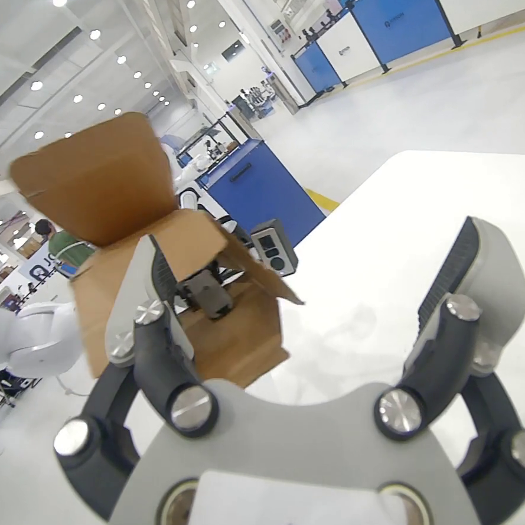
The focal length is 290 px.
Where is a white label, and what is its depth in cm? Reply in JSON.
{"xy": [232, 507], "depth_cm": 4.5}
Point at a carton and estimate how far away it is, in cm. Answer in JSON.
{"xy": [104, 182], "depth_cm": 16.0}
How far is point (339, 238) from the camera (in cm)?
67.4
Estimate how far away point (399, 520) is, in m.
0.044
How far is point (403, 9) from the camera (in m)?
3.454
